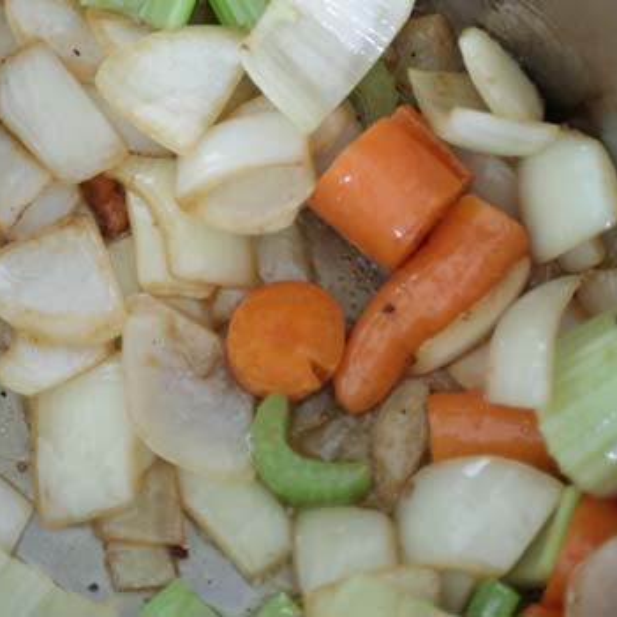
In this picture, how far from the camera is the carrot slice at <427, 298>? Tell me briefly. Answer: It's 49.1 cm away.
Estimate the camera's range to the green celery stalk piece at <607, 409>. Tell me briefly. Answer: The depth is 47.3 cm.
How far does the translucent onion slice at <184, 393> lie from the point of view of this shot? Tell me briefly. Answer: Approximately 49.6 cm.
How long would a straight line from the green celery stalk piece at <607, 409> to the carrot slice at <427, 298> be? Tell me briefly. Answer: Around 4.6 cm.
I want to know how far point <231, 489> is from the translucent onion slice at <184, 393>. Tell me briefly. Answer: I get 2.3 cm.
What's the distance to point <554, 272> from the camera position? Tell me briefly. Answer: 50.5 cm from the camera.
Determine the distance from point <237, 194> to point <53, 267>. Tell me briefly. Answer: Close to 4.2 cm.
